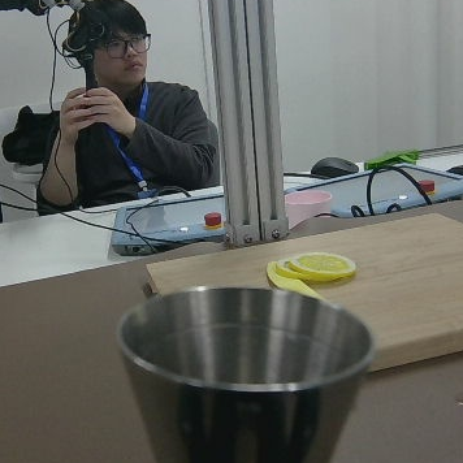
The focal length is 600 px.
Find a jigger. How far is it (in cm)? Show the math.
Location: (238, 444)
Opposite edges: (138, 404), (351, 404)
Size in pixels = 351 − 138 = 213 px
True size ≈ 6.4 cm
Distance = focal length × true size / size in pixels = 600 × 6.4 / 213 = 18.0 cm
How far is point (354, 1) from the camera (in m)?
2.66
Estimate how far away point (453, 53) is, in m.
2.40
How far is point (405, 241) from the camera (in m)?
0.59
